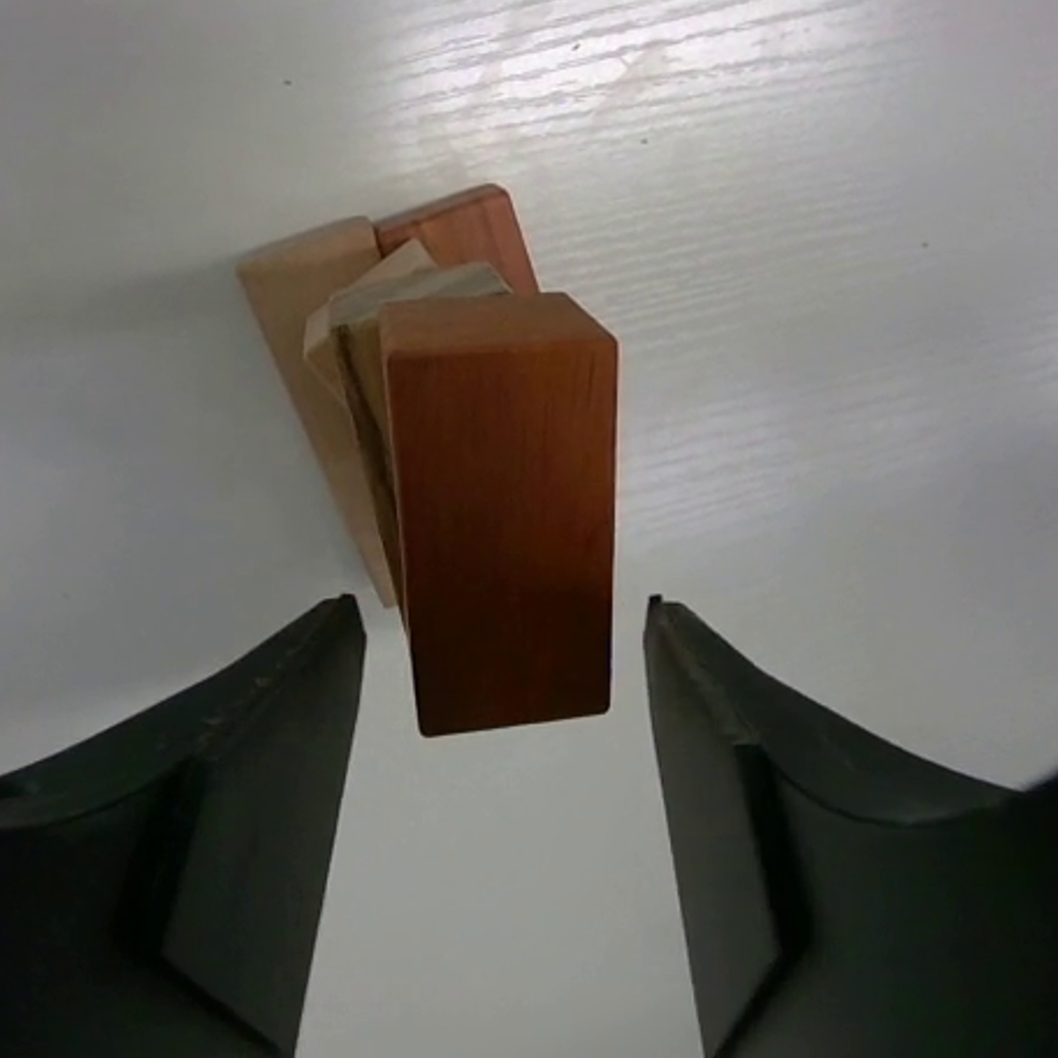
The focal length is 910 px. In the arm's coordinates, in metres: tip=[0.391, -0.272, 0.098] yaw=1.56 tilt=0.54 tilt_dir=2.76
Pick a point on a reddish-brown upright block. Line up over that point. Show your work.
Reddish-brown upright block: at (497, 502)
Where the gripper would land: (499, 615)
Offset right in the picture ≈ -0.003 m
Offset up in the picture ≈ 0.027 m
Picture right, in the arm's axes = (cos(yaw), sin(yaw)) = (cos(1.56), sin(1.56)) = (0.011, 1.000)
Picture up, in the arm's axes = (-sin(yaw), cos(yaw)) = (-1.000, 0.011)
Move = offset right · picture right + offset up · picture up = -0.003 · (0.011, 1.000) + 0.027 · (-1.000, 0.011) = (-0.027, -0.003) m
Target = tip + move = (0.391, -0.272) + (-0.027, -0.003) = (0.364, -0.275) m
Length of the move = √((-0.027)² + (-0.003)²) = 0.027 m
Lined up before the move (within 0.02 m)? 0.027 ≥ 0.02, so no
